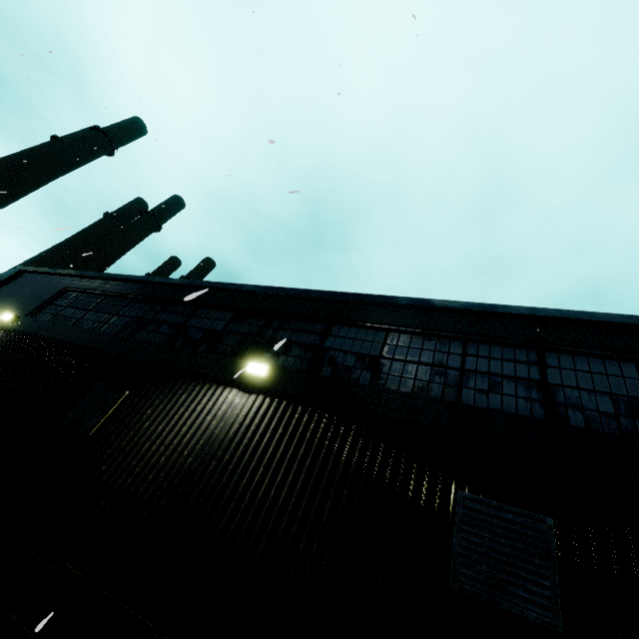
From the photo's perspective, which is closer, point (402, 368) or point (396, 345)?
point (402, 368)

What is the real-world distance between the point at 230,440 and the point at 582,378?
5.70 metres

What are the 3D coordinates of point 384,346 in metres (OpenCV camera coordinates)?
(1.28, 0.54, 6.27)

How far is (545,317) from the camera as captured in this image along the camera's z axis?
18.6 feet

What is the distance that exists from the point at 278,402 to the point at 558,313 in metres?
5.19

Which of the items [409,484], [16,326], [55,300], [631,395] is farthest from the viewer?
[55,300]

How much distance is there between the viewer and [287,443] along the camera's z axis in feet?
16.6

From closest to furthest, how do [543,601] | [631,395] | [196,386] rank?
[543,601] → [631,395] → [196,386]

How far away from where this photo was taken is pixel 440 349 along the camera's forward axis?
5938 millimetres

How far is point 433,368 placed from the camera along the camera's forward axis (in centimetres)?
567

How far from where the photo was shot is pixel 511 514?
378cm

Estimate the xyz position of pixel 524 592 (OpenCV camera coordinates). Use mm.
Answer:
(2115, 2814, 3293)

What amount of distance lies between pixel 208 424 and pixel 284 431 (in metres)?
1.45

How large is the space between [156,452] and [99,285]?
7.60m

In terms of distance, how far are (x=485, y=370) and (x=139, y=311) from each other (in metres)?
8.87

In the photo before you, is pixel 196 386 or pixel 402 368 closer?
pixel 402 368

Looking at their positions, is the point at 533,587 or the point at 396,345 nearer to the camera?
the point at 533,587

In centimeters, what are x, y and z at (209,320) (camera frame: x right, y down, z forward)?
(-279, 4, 809)

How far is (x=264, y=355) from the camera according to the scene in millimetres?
6793

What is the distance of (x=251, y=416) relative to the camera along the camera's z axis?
219 inches

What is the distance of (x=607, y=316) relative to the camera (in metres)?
5.36

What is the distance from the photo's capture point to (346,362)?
243 inches

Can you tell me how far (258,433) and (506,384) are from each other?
163 inches
